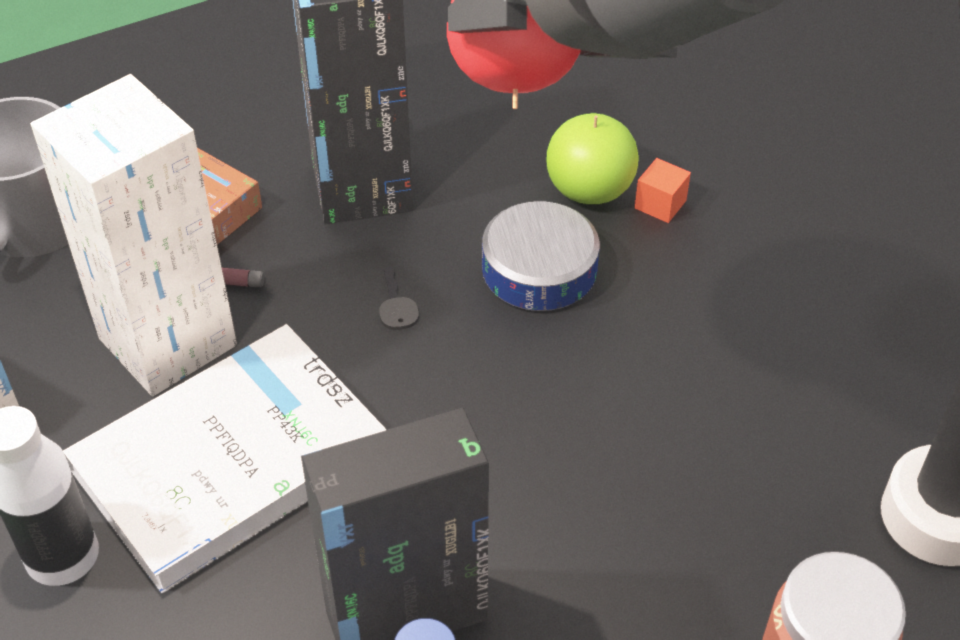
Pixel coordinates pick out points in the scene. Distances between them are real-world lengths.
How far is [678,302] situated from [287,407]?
0.295 m

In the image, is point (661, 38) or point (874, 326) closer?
point (661, 38)

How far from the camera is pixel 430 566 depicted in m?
0.773

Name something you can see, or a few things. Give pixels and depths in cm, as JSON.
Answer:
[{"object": "cube", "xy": [662, 190], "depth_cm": 104.7}, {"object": "can", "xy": [540, 256], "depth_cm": 99.5}]

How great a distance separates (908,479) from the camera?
0.869 meters

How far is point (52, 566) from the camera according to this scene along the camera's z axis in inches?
33.16

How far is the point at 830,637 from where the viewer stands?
27.49 inches

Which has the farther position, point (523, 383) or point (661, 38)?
point (523, 383)

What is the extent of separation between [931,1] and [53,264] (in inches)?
31.23

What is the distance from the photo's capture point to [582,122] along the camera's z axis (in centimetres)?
104.7

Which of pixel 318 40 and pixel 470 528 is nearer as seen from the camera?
pixel 470 528

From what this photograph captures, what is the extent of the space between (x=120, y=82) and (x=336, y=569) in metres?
0.338

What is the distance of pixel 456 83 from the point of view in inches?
46.26

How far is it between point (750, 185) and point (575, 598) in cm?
39.7

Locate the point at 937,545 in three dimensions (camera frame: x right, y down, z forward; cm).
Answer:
(28.0, 13.8, 85.1)

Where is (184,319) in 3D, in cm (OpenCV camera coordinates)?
(-19.7, 0.0, 93.0)

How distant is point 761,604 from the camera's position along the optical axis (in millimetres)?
851

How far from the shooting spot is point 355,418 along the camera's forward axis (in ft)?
3.005
